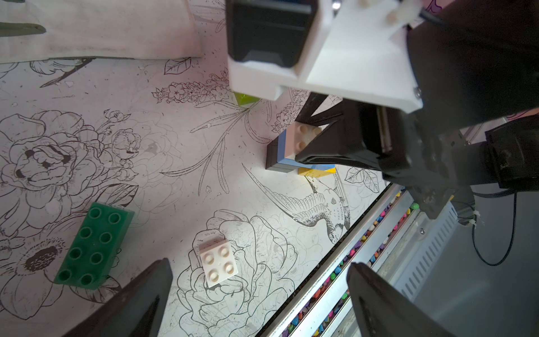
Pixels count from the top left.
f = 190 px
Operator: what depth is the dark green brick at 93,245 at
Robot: 6.4in.
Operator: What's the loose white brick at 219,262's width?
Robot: 1.2in.
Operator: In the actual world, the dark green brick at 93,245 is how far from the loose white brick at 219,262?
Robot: 4.3in.
